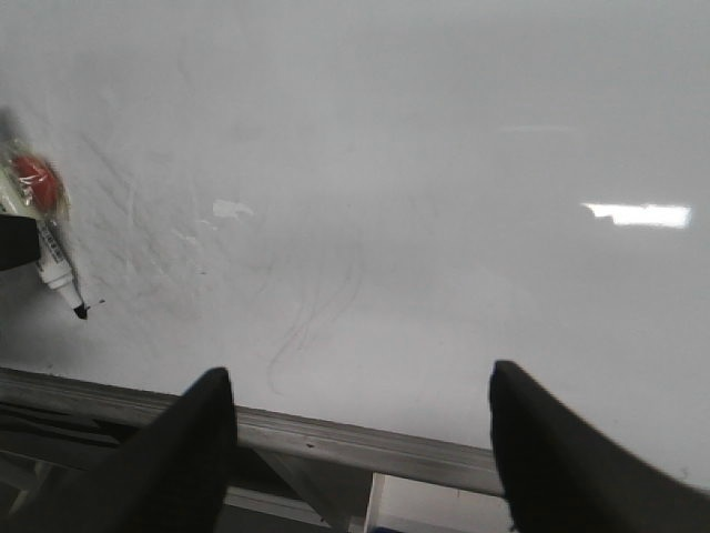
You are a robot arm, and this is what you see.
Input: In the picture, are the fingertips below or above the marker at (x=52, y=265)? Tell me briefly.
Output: The fingertips appear below the marker at (x=52, y=265) in the picture.
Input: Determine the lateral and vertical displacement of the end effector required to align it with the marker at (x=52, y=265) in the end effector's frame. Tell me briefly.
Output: Move the gripper 0.164 m left and 0.039 m down.
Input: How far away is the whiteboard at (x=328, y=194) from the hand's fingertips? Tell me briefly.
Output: It's 0.142 m.
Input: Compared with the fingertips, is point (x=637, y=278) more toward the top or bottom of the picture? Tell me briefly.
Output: Point (x=637, y=278) is closer to the top edge than the fingertips.
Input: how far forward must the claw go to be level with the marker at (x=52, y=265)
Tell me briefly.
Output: It's 0.179 m.
